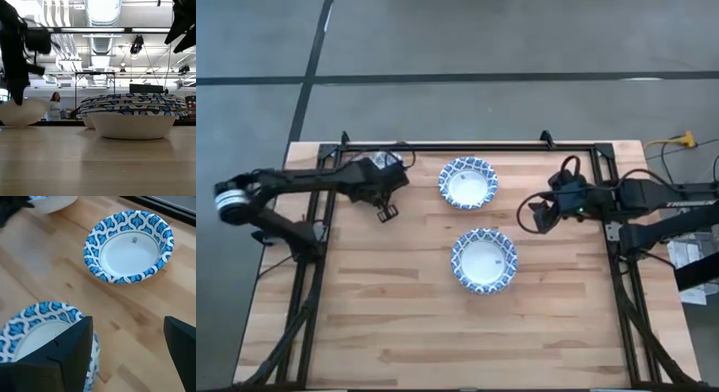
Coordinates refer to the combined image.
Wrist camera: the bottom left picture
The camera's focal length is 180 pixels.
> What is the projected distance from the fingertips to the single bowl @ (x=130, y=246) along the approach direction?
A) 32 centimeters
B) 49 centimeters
A
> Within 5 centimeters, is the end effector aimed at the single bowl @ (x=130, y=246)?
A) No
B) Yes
B
